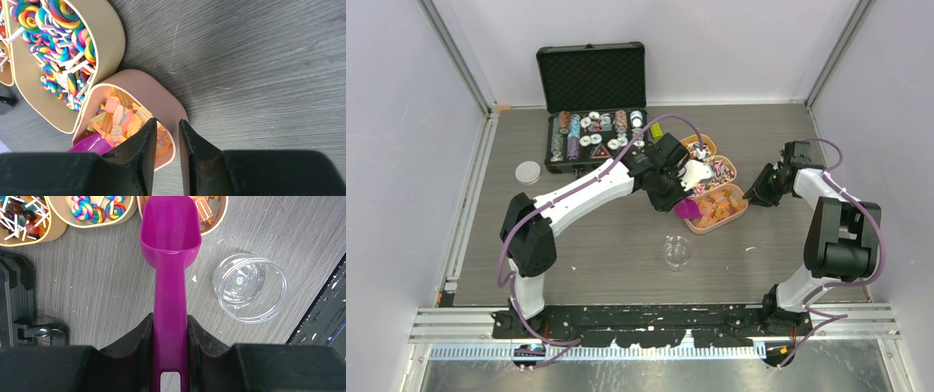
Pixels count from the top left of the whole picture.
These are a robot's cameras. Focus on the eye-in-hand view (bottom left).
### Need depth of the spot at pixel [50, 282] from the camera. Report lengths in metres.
about 0.281 m

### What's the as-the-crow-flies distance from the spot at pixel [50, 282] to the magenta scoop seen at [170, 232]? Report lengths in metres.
about 0.216 m

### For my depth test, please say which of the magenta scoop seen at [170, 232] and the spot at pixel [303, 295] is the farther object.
the spot at pixel [303, 295]

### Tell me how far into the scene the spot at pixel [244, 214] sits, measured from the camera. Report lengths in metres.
about 0.238 m

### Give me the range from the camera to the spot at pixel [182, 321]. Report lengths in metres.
about 0.110 m

